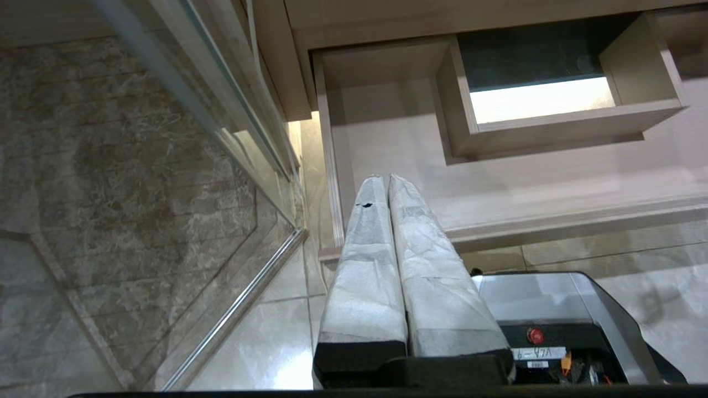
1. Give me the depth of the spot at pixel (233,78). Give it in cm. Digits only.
51.5
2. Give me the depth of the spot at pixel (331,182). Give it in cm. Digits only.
61.9
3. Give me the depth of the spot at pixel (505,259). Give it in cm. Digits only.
95.6
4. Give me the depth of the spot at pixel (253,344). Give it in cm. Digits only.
88.3
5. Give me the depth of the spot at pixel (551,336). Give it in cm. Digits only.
67.5
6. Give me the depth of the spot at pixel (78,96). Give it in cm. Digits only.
105.3
